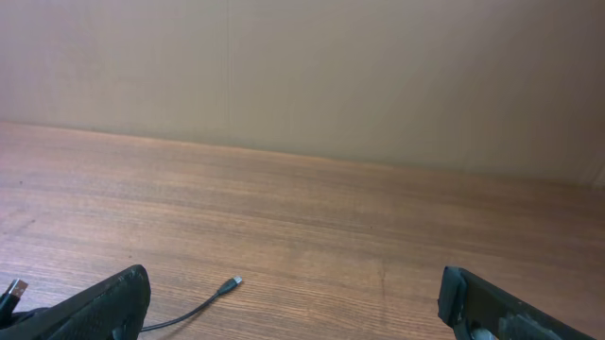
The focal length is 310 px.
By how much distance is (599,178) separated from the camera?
1.968 ft

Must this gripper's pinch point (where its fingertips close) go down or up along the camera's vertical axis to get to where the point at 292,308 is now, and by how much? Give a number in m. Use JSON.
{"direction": "down", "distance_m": 0.102}

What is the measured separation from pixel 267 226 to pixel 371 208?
16.6 centimetres

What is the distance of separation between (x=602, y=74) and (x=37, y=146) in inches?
40.60

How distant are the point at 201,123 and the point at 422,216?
46.5 centimetres

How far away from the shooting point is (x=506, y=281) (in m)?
0.352

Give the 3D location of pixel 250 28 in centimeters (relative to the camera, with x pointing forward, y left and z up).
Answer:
(55.6, 8.8, 25.6)

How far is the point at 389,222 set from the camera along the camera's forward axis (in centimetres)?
44.3

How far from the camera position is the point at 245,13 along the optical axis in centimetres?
54.6

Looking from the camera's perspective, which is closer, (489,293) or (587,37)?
(489,293)

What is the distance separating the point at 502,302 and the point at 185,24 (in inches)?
24.93

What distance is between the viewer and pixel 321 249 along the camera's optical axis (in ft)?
1.248

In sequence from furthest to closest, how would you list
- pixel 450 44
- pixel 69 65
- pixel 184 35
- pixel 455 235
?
pixel 69 65
pixel 184 35
pixel 450 44
pixel 455 235

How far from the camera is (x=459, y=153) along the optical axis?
61.3 cm

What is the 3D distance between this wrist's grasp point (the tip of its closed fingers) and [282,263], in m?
0.272

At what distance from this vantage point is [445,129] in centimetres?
59.5

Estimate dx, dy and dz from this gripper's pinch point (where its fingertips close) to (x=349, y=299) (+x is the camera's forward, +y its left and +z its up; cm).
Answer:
(22.0, -5.2, -10.0)

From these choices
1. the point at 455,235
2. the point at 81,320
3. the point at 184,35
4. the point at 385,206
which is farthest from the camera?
the point at 184,35

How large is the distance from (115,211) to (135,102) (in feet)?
1.026

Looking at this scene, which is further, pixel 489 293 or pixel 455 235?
pixel 455 235

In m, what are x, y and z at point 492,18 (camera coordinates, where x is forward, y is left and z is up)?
(0.504, -0.322, 0.251)

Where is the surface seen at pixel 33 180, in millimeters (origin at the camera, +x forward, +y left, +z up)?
(475, 416, -18)

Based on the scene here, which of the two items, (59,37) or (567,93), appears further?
(59,37)

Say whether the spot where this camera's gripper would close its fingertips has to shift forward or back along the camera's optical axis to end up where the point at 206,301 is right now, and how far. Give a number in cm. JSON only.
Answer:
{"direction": "forward", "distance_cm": 20.4}

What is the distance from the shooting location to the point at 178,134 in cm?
66.6

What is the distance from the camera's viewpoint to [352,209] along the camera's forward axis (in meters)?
0.467

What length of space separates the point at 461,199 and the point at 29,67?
2.914ft
